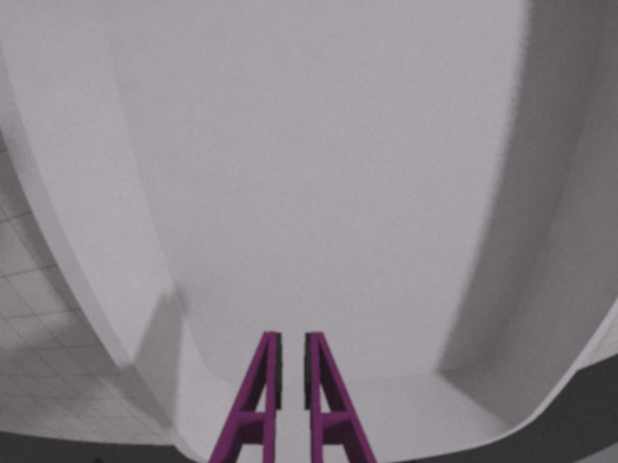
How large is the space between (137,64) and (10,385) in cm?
31.4

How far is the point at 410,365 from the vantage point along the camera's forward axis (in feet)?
0.77

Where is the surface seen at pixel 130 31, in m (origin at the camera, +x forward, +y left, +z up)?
(0.110, 0.060, 0.067)

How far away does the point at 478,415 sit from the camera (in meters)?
0.21

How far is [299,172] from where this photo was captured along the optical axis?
0.15 metres

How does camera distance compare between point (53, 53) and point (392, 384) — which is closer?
point (53, 53)

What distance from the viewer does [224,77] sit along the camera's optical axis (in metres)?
0.12

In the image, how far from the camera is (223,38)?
0.12 metres

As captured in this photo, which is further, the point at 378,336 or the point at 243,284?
the point at 378,336

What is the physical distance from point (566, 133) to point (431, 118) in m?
0.07

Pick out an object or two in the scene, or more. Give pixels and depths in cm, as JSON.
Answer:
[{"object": "bin", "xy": [339, 166], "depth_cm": 14.7}]

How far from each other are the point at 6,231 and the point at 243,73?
14.7 cm

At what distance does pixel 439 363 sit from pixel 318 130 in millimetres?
179

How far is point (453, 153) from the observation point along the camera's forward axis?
0.479 feet

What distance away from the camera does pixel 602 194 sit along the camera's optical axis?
0.13 meters

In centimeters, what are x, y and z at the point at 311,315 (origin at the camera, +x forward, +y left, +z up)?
(19.8, -0.1, -4.3)

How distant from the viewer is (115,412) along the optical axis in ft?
0.89
